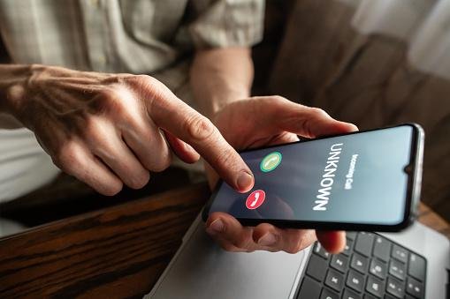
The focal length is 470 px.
Prompt: Find the distance between the smartphone at (x=331, y=182) and the camera. Tell me briefly.
Response: It's roughly 322 mm from the lens.

Prompt: the camera and pixel (x=280, y=208) more than 800 mm apart? Write 1 for yes and 0 for no.
Response: 0

Prompt: So is pixel (x=235, y=239) further from the camera than 600 mm, would you say? Write 1 for yes and 0 for no.
Response: 0

Prompt: In this photo, does pixel (x=128, y=95) lie less than 200 mm from the point the shot was taken from? Write 1 for yes and 0 for no.
Response: 0

